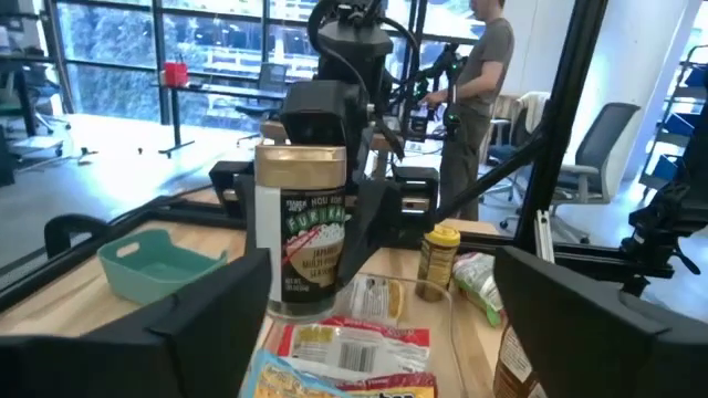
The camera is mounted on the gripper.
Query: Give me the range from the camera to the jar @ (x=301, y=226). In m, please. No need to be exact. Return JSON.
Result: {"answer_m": 0.2}
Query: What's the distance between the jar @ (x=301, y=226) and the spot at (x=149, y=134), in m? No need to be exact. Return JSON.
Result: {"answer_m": 5.1}
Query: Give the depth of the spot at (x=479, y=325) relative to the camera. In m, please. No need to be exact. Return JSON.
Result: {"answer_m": 0.5}
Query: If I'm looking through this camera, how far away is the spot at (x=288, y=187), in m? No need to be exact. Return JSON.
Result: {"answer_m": 0.2}
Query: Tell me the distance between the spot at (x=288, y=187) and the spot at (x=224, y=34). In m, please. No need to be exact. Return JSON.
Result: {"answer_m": 4.9}
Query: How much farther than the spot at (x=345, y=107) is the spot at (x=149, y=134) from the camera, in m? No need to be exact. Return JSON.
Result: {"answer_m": 4.2}
